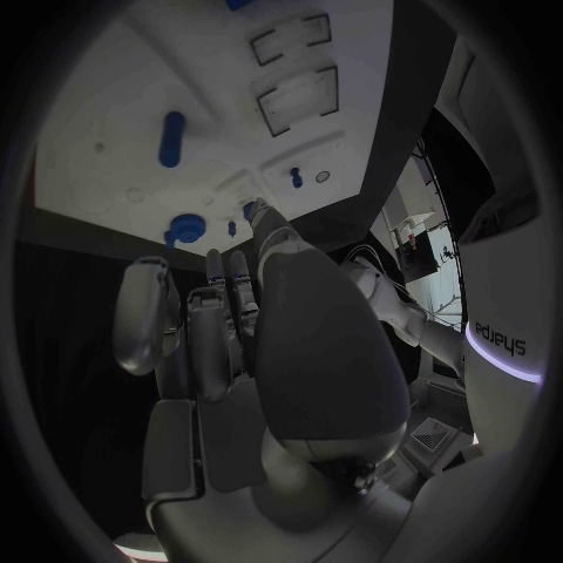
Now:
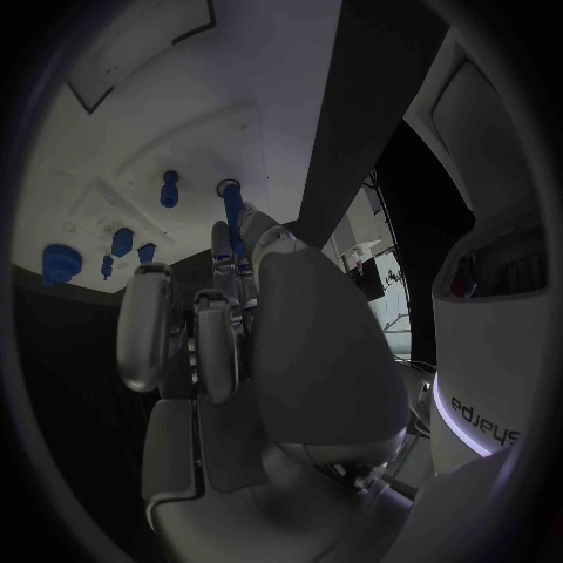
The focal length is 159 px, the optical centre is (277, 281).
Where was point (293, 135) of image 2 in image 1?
[360, 145]
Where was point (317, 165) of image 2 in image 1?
[373, 158]
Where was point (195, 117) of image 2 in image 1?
[315, 141]
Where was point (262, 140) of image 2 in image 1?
[344, 149]
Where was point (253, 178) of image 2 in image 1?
[337, 170]
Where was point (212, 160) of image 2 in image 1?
[318, 161]
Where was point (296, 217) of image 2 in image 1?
[358, 191]
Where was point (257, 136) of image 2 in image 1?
[342, 148]
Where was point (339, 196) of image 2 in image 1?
[388, 175]
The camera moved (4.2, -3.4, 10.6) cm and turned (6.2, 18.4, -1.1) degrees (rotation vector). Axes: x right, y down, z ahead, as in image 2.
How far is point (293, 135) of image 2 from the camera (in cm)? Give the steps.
Match in image 1: (360, 145)
Lens distortion: too large to triangulate
Depth ≈ 10.7 cm
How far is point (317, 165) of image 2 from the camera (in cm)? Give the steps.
Match in image 1: (373, 158)
Lens distortion: too large to triangulate
Depth ≈ 14.8 cm
